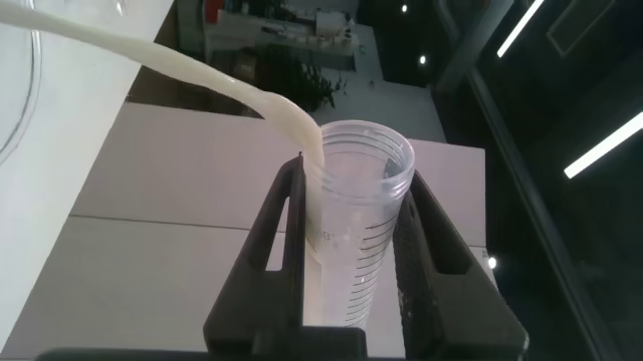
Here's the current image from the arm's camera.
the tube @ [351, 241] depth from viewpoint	11.1 centimeters.
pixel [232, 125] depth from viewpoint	118.3 centimeters.
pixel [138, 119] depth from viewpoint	113.4 centimeters.
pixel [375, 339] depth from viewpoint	102.9 centimeters.
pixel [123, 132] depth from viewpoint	111.3 centimeters.
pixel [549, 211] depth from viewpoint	357.1 centimeters.
